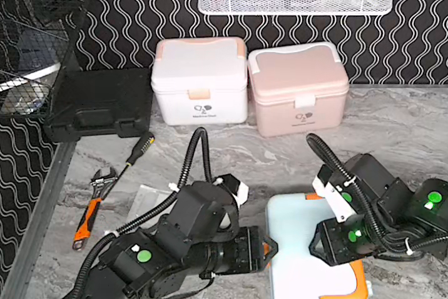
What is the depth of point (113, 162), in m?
1.080
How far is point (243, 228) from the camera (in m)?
0.669
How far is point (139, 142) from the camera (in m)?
1.092
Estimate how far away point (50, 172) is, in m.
1.127
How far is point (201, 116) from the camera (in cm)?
111.8
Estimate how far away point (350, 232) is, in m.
0.653
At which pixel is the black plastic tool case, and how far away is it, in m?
(90, 103), 1.132 m
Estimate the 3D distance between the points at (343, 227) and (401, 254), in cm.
12.1
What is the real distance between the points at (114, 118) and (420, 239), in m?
0.802
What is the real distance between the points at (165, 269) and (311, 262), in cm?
30.0
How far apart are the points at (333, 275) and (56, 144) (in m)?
0.792
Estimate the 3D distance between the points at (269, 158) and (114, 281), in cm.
60.8
